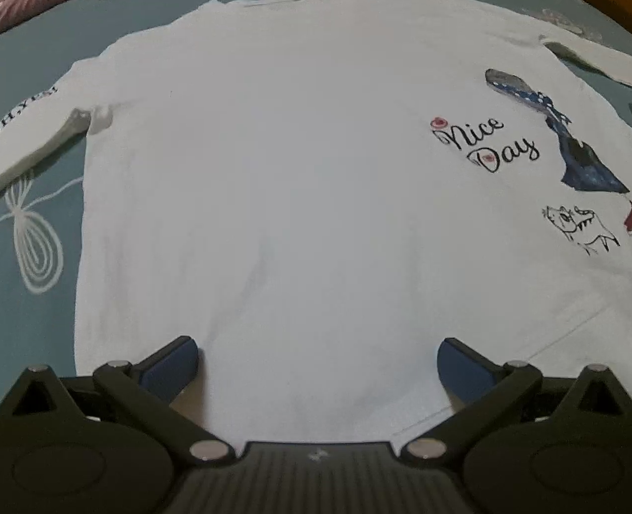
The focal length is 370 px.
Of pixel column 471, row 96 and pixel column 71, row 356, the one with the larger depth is pixel column 471, row 96.
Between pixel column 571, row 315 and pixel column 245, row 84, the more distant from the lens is pixel column 245, row 84.
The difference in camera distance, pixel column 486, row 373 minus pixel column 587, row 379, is 2.8 cm.
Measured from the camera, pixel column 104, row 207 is 19.1 cm away.
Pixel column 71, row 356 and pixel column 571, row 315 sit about 24.6 cm from each other.
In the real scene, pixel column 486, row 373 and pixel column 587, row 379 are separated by 3.3 cm, point to point.
